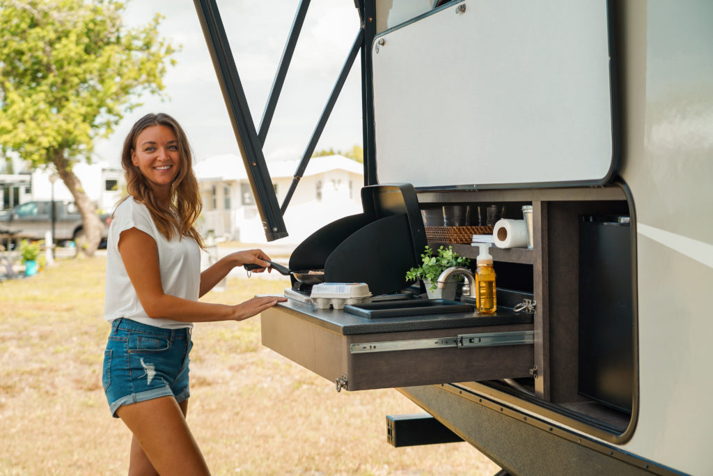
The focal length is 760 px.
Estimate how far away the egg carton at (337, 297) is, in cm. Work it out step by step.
Endpoints: (310, 295), (370, 296)
Real size ≈ 18.8 cm
Apparent size = √((370 - 310)² + (296 - 295)²) = 60 px
Distance from the camera = focal length · real size / apparent size = 760 · 18.8 / 60 = 238.1 cm
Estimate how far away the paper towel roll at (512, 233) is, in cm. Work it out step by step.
Endpoints: (492, 233), (527, 233)
Real size ≈ 10.4 cm
Apparent size = 527 - 492 = 35 px
Distance from the camera = focal length · real size / apparent size = 760 · 10.4 / 35 = 225.8 cm
